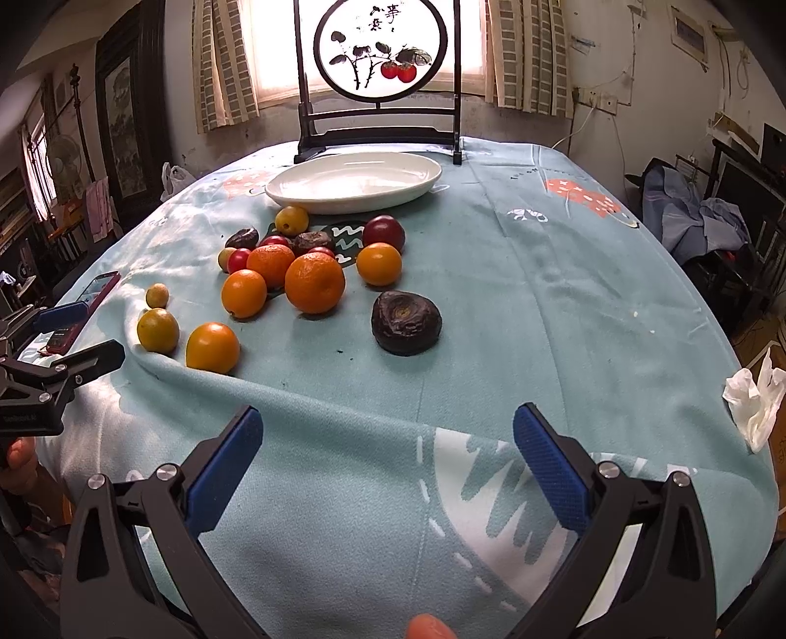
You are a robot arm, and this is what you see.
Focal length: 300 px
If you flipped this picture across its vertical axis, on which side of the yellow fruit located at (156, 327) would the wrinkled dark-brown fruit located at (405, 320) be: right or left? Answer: left
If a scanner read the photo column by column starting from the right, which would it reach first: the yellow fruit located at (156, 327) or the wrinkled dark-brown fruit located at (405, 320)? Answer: the wrinkled dark-brown fruit
